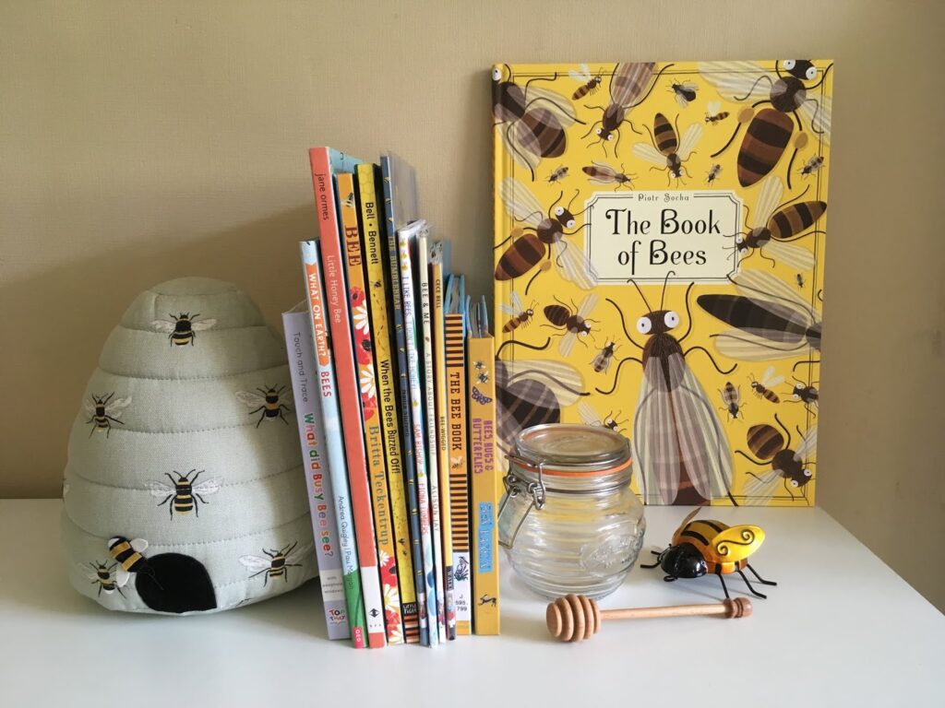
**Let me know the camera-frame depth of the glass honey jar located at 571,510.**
The camera is 73.1cm from the glass honey jar located at 571,510.

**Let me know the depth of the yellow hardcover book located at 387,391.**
The camera is 69.0cm from the yellow hardcover book located at 387,391.

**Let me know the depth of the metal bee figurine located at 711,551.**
The camera is 73.8cm from the metal bee figurine located at 711,551.

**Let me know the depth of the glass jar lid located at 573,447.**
The camera is 75.3cm from the glass jar lid located at 573,447.

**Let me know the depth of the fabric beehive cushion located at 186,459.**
The camera is 70.0cm from the fabric beehive cushion located at 186,459.

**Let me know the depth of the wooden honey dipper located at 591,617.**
The camera is 68.0cm from the wooden honey dipper located at 591,617.

